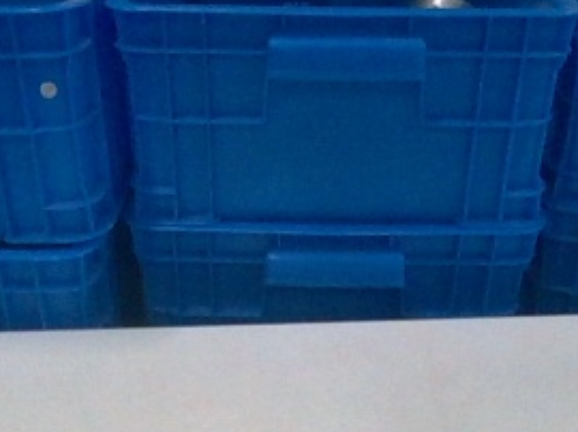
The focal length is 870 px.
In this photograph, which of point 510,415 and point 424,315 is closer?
point 510,415

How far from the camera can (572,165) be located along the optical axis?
67.4 cm

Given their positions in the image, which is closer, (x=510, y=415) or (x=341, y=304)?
(x=510, y=415)

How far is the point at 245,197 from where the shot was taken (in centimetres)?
63.7

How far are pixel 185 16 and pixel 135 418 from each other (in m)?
0.260

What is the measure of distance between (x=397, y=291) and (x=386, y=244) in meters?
0.041

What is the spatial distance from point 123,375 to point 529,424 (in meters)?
0.257

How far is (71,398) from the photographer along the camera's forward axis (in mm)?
535

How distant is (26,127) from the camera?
56.7 centimetres

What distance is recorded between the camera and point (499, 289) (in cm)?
67.3

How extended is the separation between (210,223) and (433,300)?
181 mm

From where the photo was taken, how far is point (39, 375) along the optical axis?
55.8 centimetres

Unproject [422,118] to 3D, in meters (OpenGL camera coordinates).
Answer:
(0.092, 0.066, -0.611)

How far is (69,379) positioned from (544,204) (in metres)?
0.386

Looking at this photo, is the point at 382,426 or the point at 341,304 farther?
the point at 341,304

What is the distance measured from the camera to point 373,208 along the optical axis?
0.641m

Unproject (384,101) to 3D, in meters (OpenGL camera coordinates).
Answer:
(0.065, 0.077, -0.605)

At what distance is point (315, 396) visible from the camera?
537mm

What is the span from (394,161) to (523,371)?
173 mm

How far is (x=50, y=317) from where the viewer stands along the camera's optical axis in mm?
617

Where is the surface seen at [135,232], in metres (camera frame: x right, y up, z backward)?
(-0.113, -0.013, -0.648)
